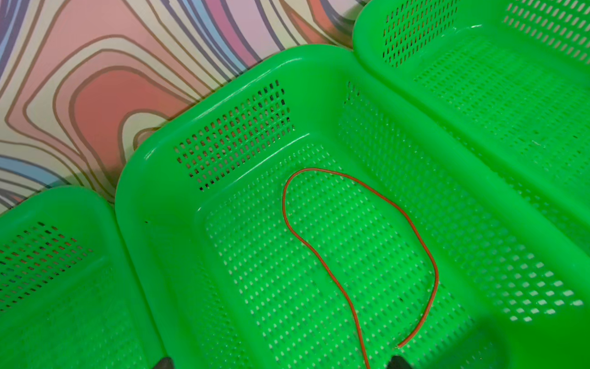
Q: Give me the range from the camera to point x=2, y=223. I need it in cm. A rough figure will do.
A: 27
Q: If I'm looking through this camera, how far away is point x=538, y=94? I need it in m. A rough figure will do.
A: 0.37
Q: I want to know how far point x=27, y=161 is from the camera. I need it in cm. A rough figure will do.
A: 28
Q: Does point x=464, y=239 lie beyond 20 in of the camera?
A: no
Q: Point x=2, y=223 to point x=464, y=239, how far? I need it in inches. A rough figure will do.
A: 17
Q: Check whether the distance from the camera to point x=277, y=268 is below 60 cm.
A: yes
